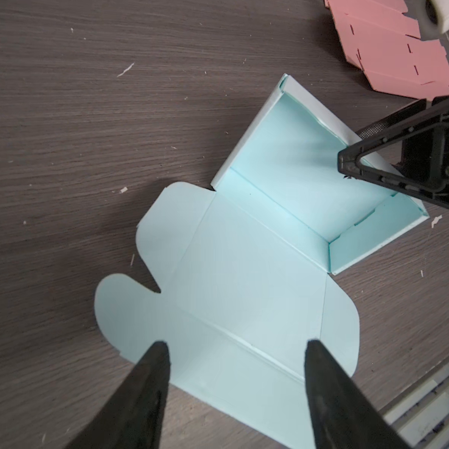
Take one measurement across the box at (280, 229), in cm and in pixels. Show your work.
True size ≈ 22.0 cm
Edge pixels: (190, 394), (340, 121)
Size in the image = √((340 - 190)² + (394 - 121)²) = 311 px
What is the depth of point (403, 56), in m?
0.454
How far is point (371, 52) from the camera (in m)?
0.418
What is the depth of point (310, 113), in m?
0.189
